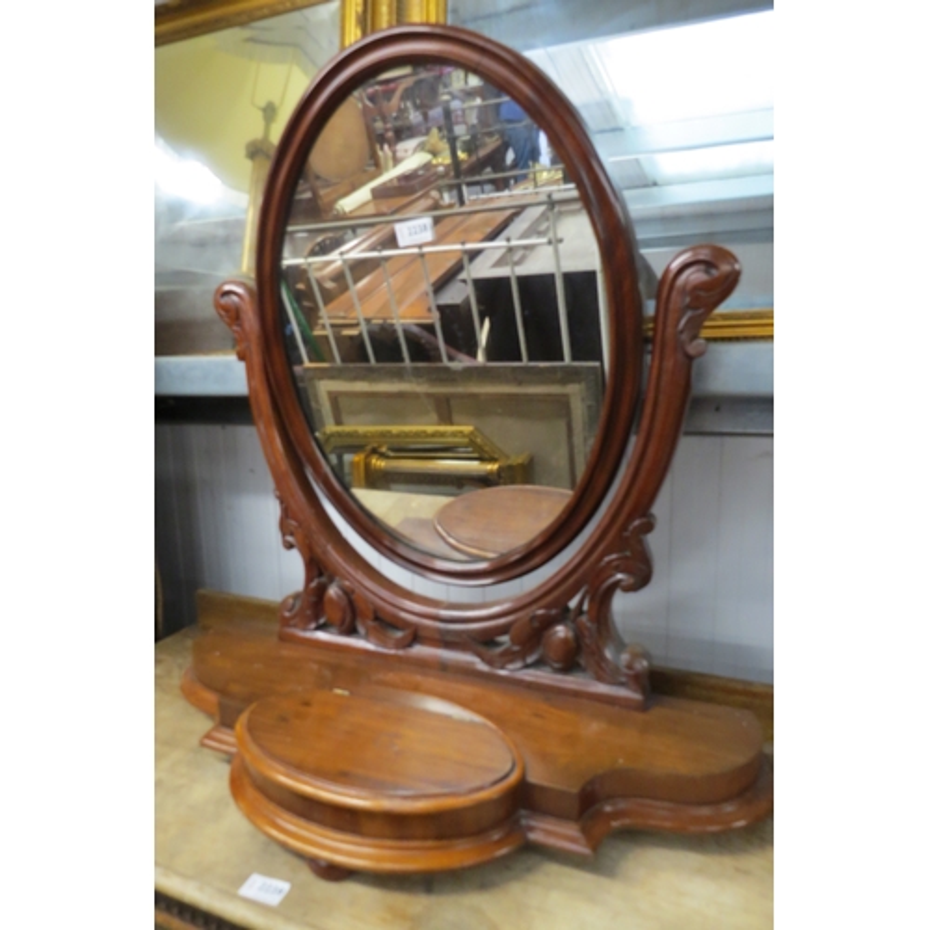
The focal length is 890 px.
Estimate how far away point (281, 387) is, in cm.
122.1
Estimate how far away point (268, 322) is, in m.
1.20
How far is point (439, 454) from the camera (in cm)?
113.3
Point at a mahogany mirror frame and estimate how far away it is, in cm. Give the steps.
Position in the image: (624, 501)
Edges: (439, 26), (512, 668)
Size in the image = √((512 − 439)² + (668 − 26)²) = 646 px
Actual size ≈ 78.7 cm
Distance from the camera = focal length × actual size / size in the image = 890 × 78.7 / 646 = 108.4 cm
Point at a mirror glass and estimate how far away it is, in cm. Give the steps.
Position in the image: (445, 313)
Edges: (411, 67), (478, 558)
Size in the image = √((478 − 411)² + (558 − 67)²) = 496 px
Actual size ≈ 61.2 cm
Distance from the camera = focal length × actual size / size in the image = 890 × 61.2 / 496 = 109.8 cm
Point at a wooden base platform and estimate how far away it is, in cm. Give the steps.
Position in the image: (458, 756)
Edges: (185, 694), (770, 789)
Size in the image = √((770 − 185)² + (789 − 694)²) = 593 px
Actual size ≈ 65.1 cm
Distance from the camera = focal length × actual size / size in the image = 890 × 65.1 / 593 = 97.7 cm
